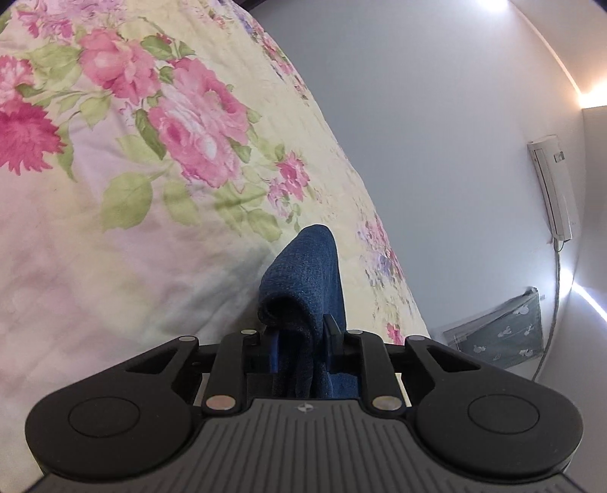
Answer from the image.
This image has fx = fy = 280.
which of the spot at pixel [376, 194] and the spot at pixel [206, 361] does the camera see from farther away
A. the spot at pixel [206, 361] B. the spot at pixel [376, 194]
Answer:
B. the spot at pixel [376, 194]
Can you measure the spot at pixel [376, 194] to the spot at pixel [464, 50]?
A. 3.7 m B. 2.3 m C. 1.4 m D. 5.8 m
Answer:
C. 1.4 m
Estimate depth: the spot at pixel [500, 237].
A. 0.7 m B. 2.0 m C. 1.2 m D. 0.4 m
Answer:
B. 2.0 m
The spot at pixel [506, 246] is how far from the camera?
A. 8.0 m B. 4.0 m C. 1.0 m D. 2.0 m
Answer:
D. 2.0 m
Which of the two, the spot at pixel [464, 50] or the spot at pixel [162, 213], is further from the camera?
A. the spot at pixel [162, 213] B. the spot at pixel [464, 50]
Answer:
B. the spot at pixel [464, 50]
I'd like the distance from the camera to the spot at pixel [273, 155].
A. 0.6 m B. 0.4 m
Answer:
B. 0.4 m
